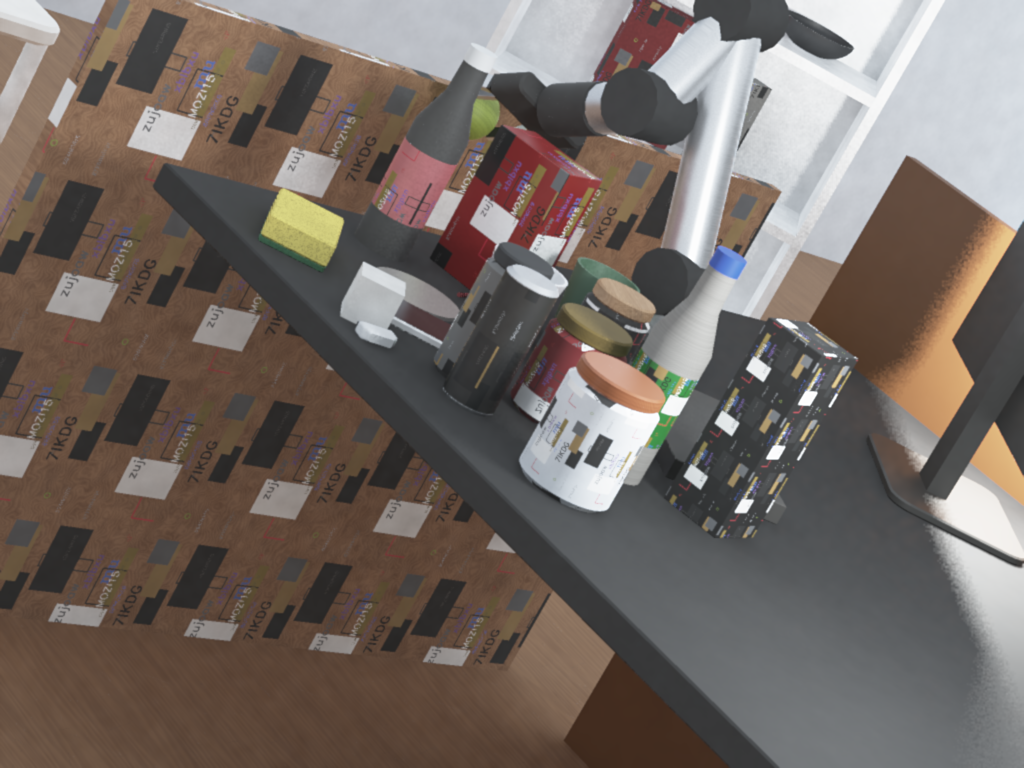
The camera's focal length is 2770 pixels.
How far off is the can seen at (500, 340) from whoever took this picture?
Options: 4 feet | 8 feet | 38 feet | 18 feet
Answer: 8 feet
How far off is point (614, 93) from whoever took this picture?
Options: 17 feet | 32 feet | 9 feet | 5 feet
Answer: 9 feet
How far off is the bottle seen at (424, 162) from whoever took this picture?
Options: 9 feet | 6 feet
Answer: 9 feet
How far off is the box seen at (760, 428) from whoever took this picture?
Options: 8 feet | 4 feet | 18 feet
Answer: 8 feet
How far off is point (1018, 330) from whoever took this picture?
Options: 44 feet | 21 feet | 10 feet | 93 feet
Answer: 10 feet
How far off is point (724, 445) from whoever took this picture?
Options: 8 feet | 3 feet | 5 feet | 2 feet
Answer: 8 feet
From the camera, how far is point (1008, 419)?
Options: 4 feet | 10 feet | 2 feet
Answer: 10 feet
